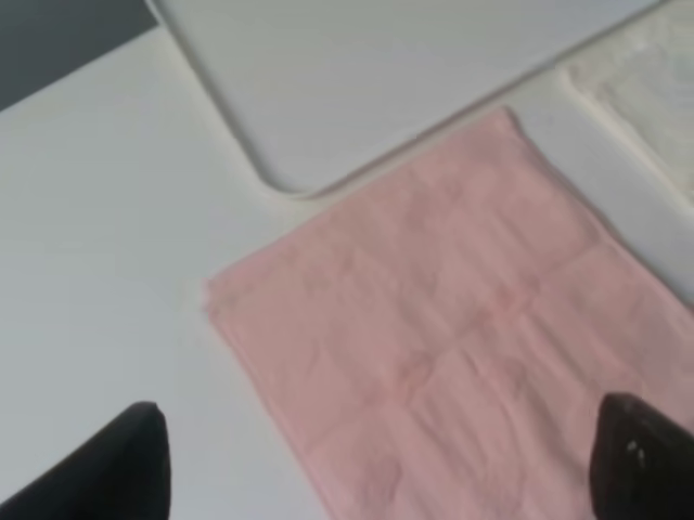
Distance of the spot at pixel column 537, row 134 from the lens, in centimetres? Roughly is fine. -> 46 centimetres from the camera.
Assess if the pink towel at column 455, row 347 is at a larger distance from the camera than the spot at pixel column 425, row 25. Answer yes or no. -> no
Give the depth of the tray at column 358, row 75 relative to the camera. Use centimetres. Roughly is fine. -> About 49 centimetres.
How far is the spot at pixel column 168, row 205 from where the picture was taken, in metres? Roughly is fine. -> Close to 0.46 metres.
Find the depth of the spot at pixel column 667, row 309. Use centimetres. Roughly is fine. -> 40 centimetres or so.
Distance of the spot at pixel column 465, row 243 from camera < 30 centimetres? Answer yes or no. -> no
